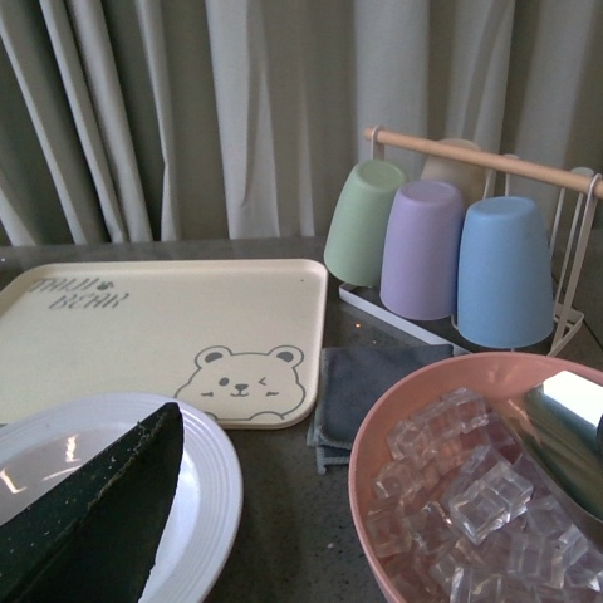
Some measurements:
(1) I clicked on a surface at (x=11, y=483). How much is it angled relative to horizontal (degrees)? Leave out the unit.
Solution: 43
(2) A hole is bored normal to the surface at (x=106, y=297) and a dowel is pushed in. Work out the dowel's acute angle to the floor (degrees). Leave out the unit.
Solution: 89
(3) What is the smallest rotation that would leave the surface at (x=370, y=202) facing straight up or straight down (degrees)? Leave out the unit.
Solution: 79
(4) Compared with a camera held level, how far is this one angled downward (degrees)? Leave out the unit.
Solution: 33
